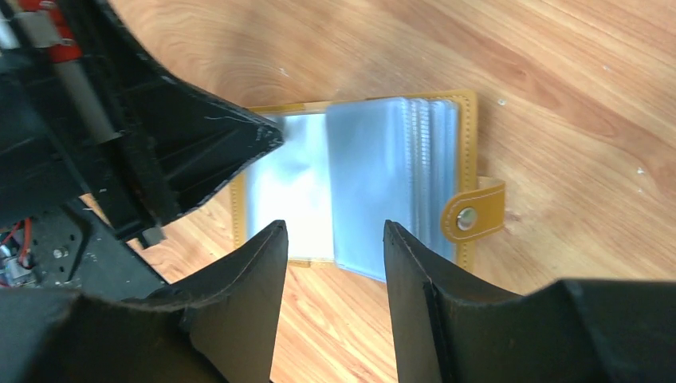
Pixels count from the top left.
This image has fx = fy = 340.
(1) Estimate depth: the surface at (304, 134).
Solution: 211 millimetres.
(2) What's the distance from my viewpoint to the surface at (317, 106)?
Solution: 208 millimetres.
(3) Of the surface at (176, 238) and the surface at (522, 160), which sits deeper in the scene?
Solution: The surface at (176, 238).
